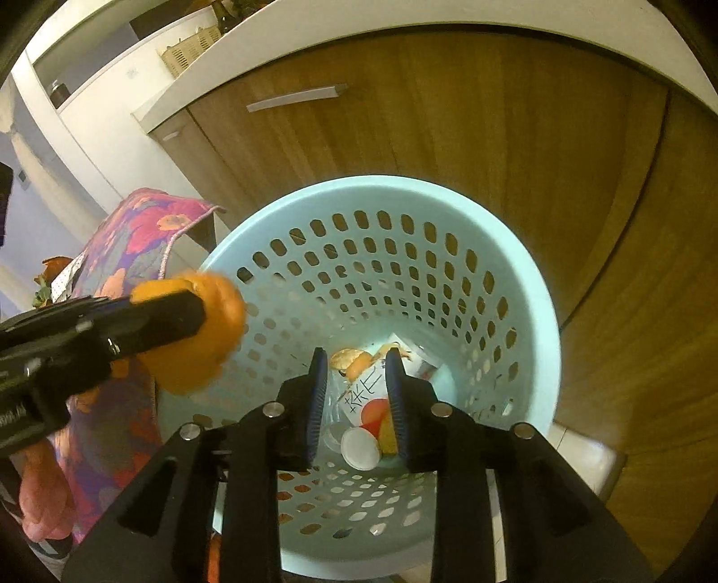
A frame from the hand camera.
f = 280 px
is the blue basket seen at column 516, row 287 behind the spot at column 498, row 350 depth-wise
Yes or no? No
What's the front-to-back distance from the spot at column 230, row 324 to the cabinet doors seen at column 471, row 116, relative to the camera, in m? 0.029 m
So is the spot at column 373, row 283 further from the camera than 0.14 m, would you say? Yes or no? Yes
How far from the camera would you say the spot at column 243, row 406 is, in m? 0.234 m
